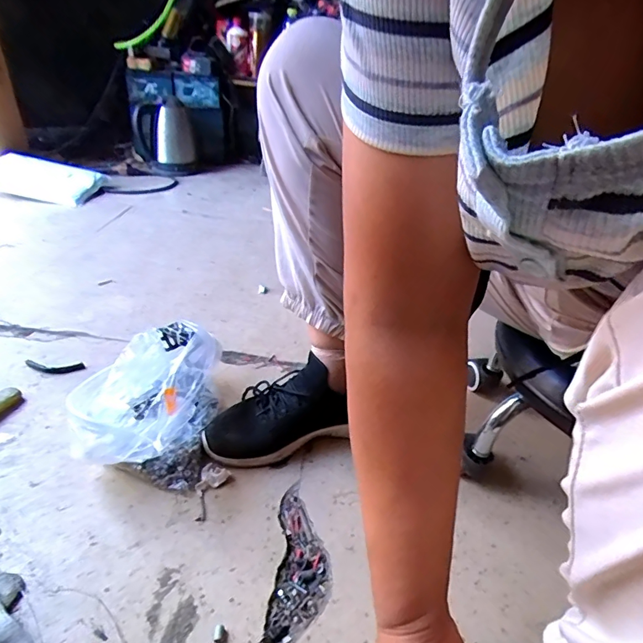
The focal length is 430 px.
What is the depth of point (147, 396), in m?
0.488
